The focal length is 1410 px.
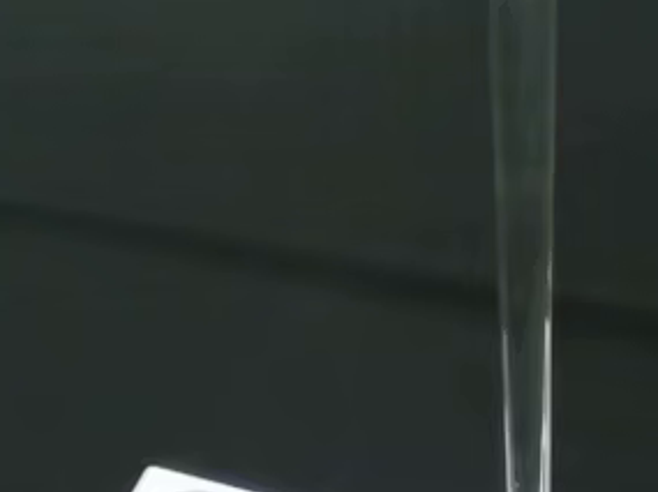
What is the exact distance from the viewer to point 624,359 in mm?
576

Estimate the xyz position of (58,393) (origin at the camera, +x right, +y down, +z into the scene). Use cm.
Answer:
(-10.9, 6.0, 56.7)

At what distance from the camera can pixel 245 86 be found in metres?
0.744

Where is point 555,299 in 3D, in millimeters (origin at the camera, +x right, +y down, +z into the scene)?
(97, 23, 606)

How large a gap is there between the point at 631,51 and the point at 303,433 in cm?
32.7

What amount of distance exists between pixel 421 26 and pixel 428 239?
18.9cm

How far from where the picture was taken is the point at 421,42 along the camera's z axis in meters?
0.772

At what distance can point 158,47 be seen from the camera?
2.551 feet

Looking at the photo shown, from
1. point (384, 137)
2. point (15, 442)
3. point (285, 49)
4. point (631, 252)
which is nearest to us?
point (15, 442)

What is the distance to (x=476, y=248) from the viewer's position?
63.3cm

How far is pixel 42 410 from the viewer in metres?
0.559

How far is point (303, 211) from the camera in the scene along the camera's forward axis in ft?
2.155

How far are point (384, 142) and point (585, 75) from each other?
0.397 feet

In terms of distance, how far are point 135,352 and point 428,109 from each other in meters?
0.222

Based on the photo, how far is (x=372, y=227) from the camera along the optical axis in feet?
2.120

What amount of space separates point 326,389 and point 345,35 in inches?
10.95

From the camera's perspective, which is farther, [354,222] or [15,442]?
[354,222]

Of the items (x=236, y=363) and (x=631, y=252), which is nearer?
(x=236, y=363)

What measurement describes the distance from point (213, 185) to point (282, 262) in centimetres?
6.8

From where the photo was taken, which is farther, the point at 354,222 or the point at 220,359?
the point at 354,222

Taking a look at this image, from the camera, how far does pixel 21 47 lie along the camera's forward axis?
779 millimetres

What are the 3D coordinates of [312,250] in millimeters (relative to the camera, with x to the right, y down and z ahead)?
(-7, 2, 634)

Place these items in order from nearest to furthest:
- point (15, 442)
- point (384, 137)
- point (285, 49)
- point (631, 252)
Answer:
point (15, 442) < point (631, 252) < point (384, 137) < point (285, 49)
